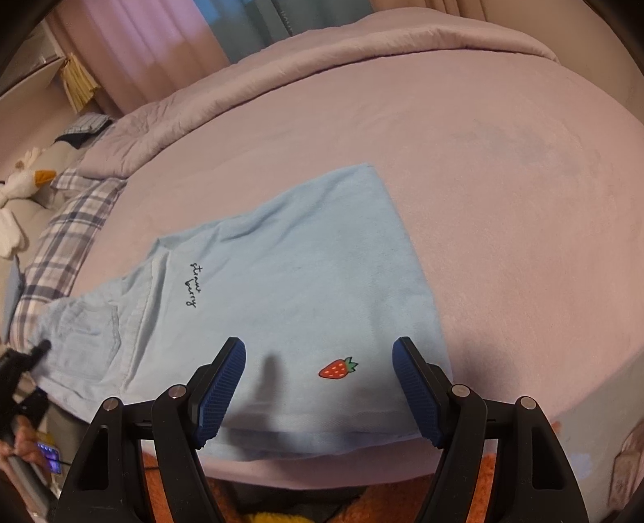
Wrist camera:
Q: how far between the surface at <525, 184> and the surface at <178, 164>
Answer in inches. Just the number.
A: 23.4
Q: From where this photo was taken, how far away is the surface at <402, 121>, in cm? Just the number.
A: 24.6
